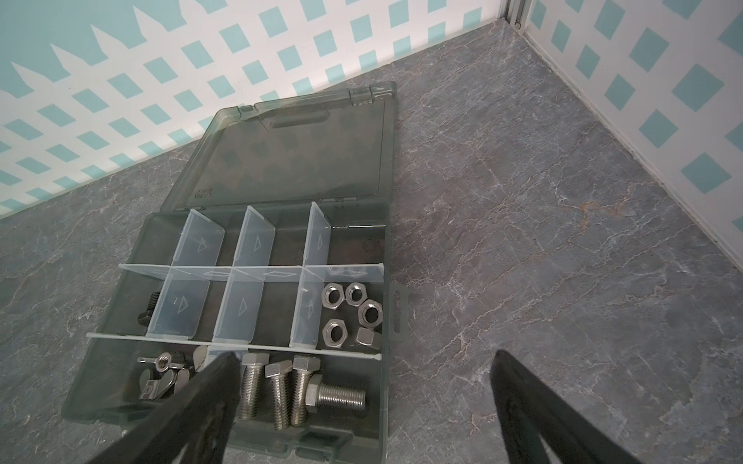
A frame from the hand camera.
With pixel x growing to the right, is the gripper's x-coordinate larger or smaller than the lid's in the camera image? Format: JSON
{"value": "larger"}
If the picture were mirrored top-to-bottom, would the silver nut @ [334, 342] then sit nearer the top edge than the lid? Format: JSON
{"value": "yes"}
